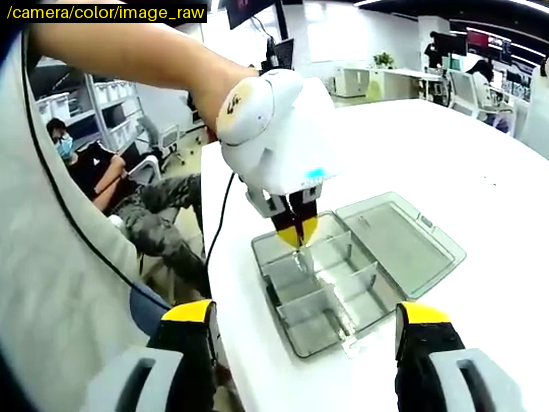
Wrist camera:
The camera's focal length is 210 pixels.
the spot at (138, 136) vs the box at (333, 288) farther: spot at (138, 136)
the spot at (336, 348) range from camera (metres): 0.2
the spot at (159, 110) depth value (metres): 3.3
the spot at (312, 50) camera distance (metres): 3.6
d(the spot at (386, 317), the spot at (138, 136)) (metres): 3.5
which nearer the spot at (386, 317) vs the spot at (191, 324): spot at (191, 324)
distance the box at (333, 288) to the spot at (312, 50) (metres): 4.9
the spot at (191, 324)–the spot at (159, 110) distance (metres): 4.3
